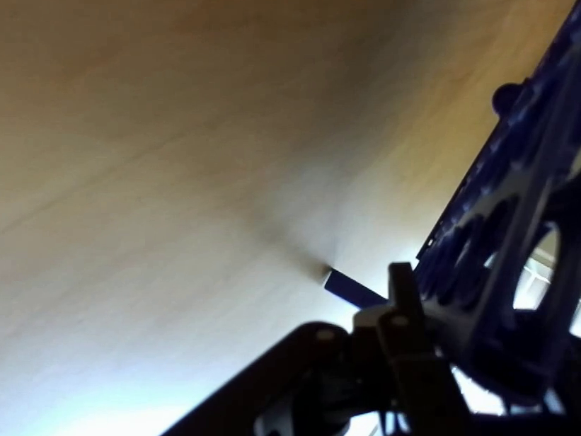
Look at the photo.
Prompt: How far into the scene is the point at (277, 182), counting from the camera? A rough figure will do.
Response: Roughly 9 inches

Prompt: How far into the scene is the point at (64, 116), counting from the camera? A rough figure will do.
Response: Roughly 5 inches

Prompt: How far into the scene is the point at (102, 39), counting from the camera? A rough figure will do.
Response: Roughly 5 inches

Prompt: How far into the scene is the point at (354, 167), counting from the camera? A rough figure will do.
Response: Roughly 12 inches

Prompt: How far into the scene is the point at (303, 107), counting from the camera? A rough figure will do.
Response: Roughly 9 inches

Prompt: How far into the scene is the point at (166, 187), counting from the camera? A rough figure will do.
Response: Roughly 7 inches

